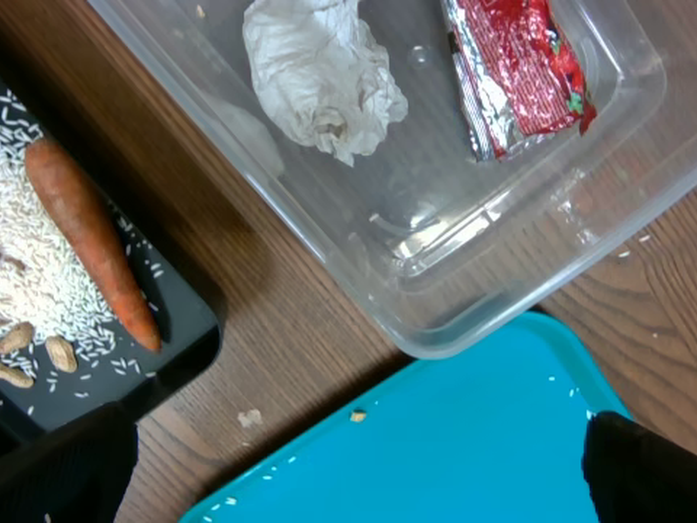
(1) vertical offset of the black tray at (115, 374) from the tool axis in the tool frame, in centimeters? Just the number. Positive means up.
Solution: -11.6
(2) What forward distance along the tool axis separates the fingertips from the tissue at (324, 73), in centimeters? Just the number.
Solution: 15.8
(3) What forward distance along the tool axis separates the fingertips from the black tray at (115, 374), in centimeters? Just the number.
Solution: 15.9
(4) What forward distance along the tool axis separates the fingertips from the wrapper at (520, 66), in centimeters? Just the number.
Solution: 16.6
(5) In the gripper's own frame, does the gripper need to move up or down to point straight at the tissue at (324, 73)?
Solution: up
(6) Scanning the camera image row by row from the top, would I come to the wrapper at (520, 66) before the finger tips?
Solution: yes
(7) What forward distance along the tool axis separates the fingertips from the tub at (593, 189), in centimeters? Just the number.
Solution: 19.3
